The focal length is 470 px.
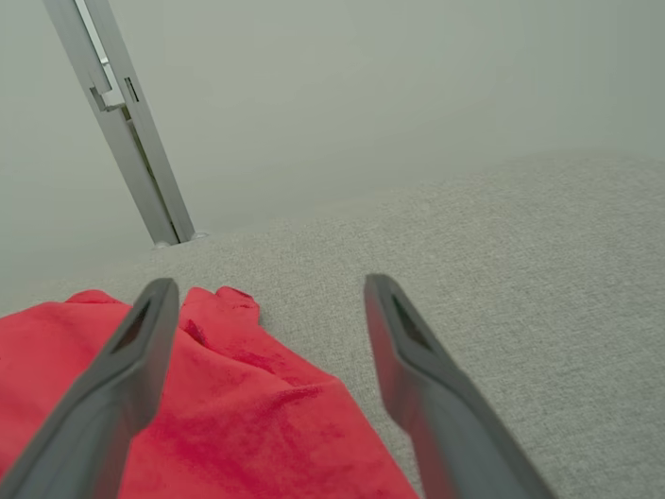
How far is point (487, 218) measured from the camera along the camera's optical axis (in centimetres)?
38.7

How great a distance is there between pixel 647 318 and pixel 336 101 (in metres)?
0.52

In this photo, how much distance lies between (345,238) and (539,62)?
1.619ft

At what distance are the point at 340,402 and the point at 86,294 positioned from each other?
0.752 ft

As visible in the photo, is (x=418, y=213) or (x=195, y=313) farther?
(x=418, y=213)

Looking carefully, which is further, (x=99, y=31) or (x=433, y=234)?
(x=99, y=31)

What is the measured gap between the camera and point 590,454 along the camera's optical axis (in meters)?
0.21

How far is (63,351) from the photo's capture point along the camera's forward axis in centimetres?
28.9

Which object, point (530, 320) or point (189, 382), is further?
point (530, 320)

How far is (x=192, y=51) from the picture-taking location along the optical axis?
63.0cm

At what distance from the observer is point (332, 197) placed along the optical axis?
2.529 ft

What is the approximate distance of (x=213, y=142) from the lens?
696 mm

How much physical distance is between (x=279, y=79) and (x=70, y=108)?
1.017 ft

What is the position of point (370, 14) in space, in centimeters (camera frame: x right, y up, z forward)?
(5.1, 31.6, 64.6)

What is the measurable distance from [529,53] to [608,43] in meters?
0.11

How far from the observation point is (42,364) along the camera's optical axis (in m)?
0.28

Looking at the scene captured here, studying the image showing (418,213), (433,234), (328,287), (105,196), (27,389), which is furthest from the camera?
(105,196)

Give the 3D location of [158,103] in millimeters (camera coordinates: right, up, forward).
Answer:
(-253, 214, 656)

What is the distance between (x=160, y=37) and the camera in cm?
61.4

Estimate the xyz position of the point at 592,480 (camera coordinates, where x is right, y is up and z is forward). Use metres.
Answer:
(0.104, -0.093, 0.204)

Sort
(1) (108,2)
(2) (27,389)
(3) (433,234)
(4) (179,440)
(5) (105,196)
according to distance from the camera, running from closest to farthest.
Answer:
1. (4) (179,440)
2. (2) (27,389)
3. (3) (433,234)
4. (1) (108,2)
5. (5) (105,196)

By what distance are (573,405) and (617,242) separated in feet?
0.49

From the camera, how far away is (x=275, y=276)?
361 millimetres
